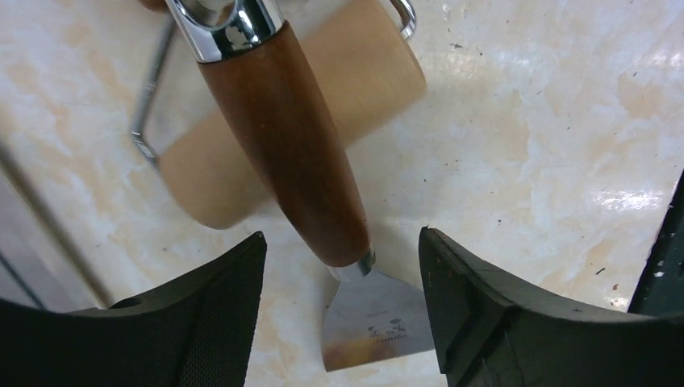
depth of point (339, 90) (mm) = 110
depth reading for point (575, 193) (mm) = 160
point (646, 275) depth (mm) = 177
